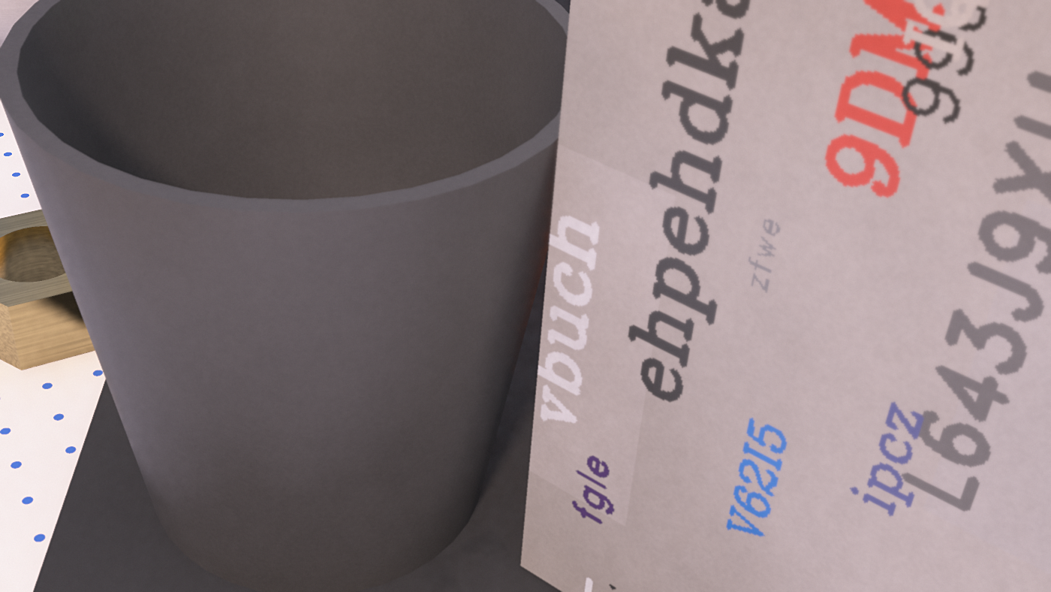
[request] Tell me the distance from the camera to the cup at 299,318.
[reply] around 19.4 centimeters
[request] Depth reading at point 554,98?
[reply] around 22.9 centimeters
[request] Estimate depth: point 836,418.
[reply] around 19.0 centimeters
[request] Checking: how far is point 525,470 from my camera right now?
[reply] around 27.3 centimeters
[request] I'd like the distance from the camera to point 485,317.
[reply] around 21.2 centimeters
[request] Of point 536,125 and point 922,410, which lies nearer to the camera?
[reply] point 922,410
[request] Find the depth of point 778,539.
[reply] around 20.8 centimeters
